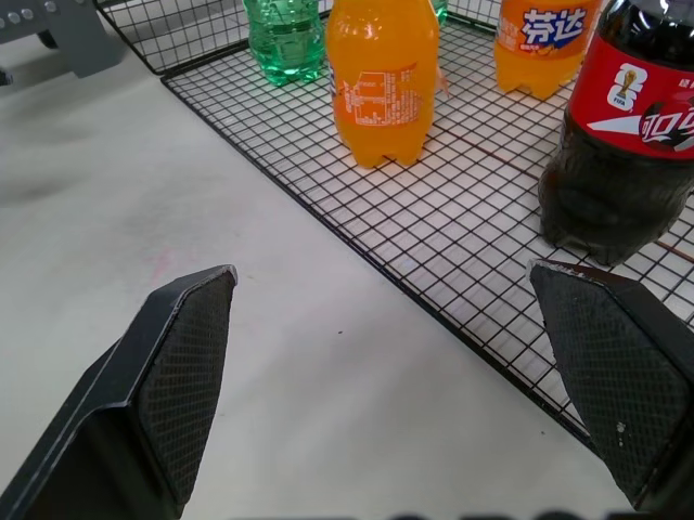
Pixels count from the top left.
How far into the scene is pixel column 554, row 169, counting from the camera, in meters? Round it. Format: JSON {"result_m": 0.21}
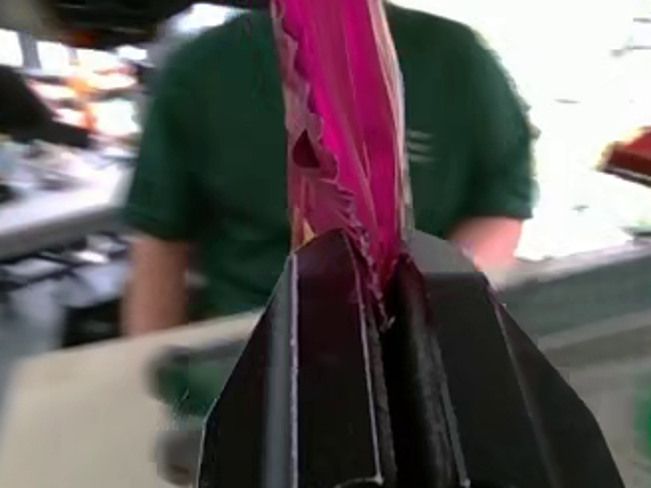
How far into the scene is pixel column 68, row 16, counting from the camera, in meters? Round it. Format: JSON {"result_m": 0.32}
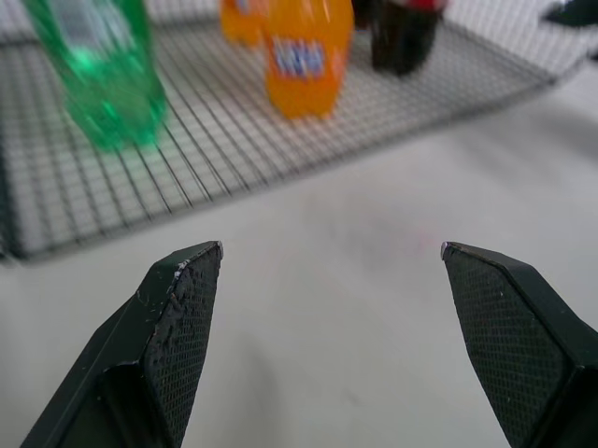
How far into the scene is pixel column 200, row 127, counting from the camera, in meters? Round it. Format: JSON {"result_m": 0.29}
